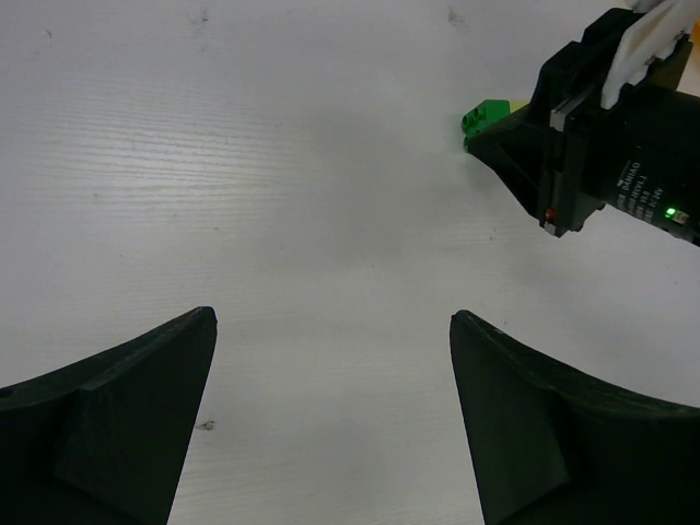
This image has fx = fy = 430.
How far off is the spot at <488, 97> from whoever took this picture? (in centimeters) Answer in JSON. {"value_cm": 34.0}
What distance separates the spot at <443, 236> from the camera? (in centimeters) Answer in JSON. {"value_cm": 32.6}
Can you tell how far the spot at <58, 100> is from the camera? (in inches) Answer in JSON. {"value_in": 10.4}
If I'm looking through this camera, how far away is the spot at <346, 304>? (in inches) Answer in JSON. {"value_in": 12.0}
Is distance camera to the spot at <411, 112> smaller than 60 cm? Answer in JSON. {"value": true}
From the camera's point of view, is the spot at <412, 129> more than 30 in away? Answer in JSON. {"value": false}
